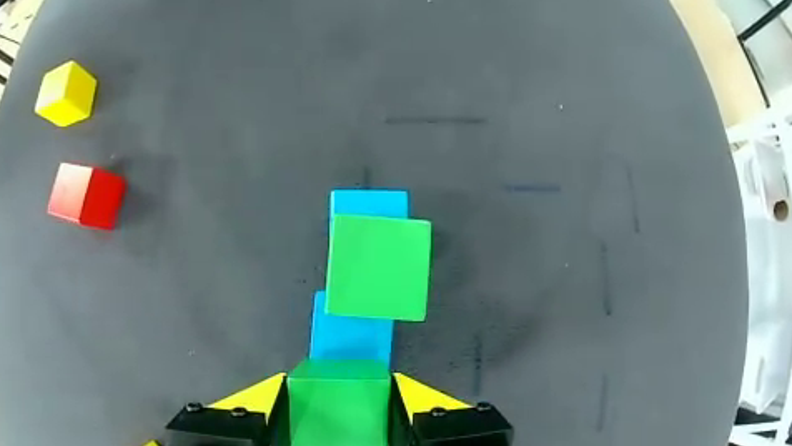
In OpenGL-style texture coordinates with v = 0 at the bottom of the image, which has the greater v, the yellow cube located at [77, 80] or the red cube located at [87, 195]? the yellow cube
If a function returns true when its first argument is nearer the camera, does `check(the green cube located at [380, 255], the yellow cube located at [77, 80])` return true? yes
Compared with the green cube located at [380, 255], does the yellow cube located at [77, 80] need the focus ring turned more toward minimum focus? no
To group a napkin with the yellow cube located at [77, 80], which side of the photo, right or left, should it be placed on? left
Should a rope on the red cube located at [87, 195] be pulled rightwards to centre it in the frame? yes
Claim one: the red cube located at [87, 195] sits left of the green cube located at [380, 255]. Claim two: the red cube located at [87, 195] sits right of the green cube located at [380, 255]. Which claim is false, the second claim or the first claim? the second claim
